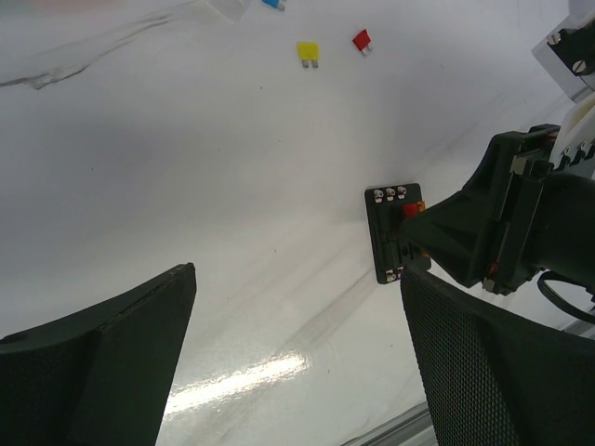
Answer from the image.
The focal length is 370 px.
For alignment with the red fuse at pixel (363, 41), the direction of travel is right.
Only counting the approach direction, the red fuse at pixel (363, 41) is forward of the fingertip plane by 25.4 cm.
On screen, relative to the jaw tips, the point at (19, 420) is lower.
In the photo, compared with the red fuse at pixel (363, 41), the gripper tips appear lower.
